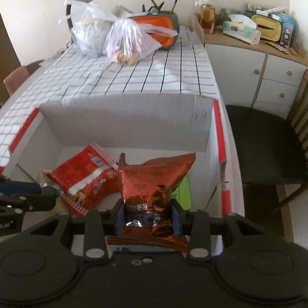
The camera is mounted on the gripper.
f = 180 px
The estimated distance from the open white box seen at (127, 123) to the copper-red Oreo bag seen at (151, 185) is 15 cm.
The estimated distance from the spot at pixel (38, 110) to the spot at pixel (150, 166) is 23 cm.
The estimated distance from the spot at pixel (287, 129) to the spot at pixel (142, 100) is 87 cm.
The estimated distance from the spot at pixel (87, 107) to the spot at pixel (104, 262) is 23 cm.
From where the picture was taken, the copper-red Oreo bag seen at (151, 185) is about 13 cm away.
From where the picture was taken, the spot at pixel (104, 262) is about 5 cm away.
